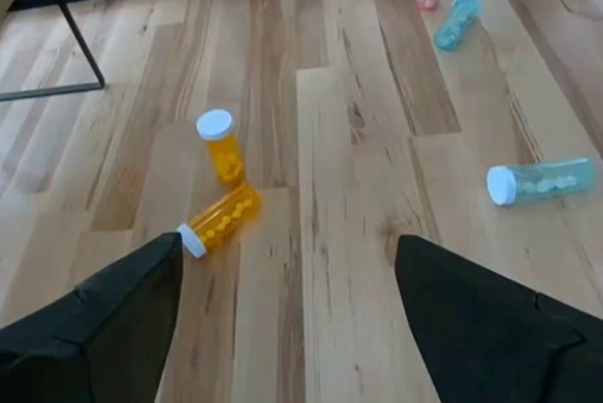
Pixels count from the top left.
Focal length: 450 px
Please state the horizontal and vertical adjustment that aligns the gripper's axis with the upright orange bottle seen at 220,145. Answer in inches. Move the gripper 1.5 inches to the left and 1.5 inches down.
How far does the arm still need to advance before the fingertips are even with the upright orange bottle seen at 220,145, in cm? I'd say 23.2 centimetres.
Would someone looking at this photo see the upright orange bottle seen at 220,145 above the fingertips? Yes.
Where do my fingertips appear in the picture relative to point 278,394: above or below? The fingertips appear above point 278,394 in the picture.
